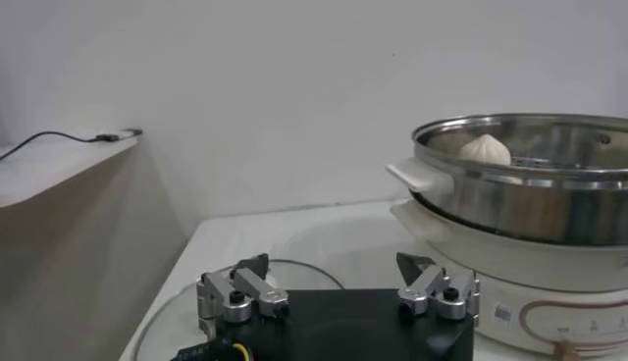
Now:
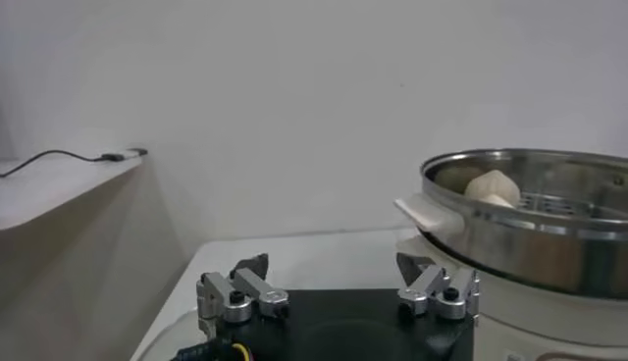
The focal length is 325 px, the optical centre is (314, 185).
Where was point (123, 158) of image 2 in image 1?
[118, 138]
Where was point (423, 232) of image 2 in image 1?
[414, 195]
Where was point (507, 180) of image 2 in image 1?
[497, 143]
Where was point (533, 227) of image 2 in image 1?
[520, 182]
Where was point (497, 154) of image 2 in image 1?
[488, 120]
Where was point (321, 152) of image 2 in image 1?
[315, 126]
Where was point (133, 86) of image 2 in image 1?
[123, 65]
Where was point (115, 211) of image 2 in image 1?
[112, 192]
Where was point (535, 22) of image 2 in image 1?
out of view
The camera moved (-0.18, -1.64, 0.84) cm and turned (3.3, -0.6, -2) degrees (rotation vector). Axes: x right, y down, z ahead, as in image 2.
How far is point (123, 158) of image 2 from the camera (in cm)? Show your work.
Same point in image 1: (118, 138)
Lens distortion: small
Corrected for the turn = (118, 138) rotated by (-3.3, 0.6, 2) degrees = (125, 151)
Parallax in y = 151 − 158 = -7 px, too small to triangulate
Depth ≈ 64.6 cm
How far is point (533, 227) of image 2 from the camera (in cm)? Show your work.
Same point in image 1: (520, 182)
Lens distortion: small
Corrected for the turn = (520, 182) rotated by (-3.3, 0.6, 2) degrees = (525, 208)
Parallax in y = 208 − 227 = -19 px
Pixels from centre = 208 − 185 = 23 px
Depth = (focal length × move down − pixels from centre × move ahead) / parallax = (325 × (-1.64) − 23 × 0.84) / (-19) = (-533 − 19.32) / (-19) = -552.32 / (-19) = 29.1 cm
